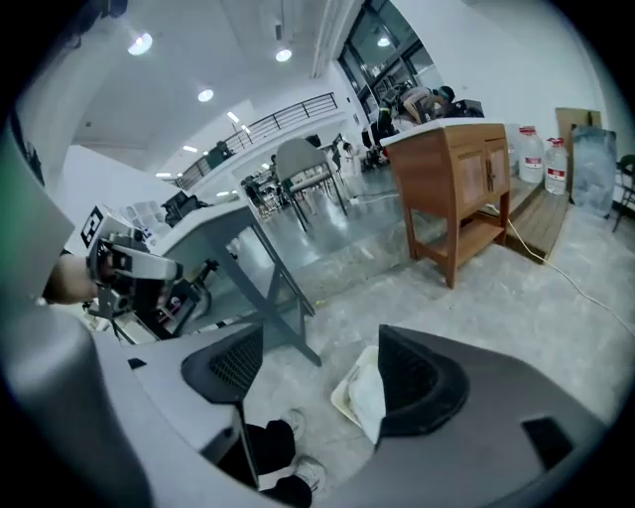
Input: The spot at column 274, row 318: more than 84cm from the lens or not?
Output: no
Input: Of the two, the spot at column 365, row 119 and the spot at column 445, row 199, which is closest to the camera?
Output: The spot at column 445, row 199 sits closer.
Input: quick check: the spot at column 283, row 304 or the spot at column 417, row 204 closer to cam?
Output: The spot at column 417, row 204 is in front.
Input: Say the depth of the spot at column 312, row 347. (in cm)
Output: Close to 74.0cm.
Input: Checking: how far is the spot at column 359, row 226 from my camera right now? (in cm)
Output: Somewhere near 107.0cm.
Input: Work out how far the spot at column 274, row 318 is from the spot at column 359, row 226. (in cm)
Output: Around 85.4cm.
